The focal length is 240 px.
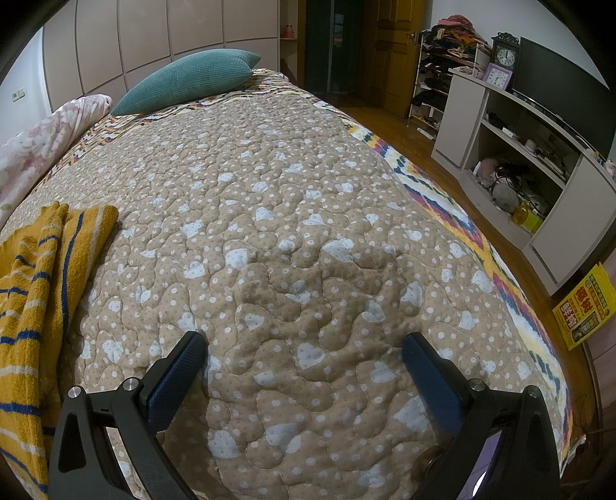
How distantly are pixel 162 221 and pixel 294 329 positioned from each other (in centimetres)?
12.7

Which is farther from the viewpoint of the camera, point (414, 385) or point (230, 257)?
point (230, 257)

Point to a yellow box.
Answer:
(585,308)

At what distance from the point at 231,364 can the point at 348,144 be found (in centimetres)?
22.6

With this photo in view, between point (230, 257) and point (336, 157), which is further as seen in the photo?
point (336, 157)

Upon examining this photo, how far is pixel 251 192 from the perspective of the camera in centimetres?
16.9

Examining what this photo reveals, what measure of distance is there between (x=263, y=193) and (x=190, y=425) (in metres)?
0.151

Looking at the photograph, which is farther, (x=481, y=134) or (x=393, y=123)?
(x=393, y=123)

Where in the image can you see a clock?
(504, 58)

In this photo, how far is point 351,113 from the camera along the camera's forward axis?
1872 millimetres

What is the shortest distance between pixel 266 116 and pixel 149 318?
1.012 ft

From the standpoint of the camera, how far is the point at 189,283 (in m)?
0.119

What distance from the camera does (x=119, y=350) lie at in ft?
0.308

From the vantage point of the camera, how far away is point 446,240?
13.8cm

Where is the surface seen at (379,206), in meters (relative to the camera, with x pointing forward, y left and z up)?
(0.156, -0.051, 0.040)

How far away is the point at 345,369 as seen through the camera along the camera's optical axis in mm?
94

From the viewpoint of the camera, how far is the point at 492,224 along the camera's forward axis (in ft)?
3.072

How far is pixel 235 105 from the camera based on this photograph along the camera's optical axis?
35.4cm

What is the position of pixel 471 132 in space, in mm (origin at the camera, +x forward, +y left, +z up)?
(938, -946, 747)

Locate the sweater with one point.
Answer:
[39, 292]
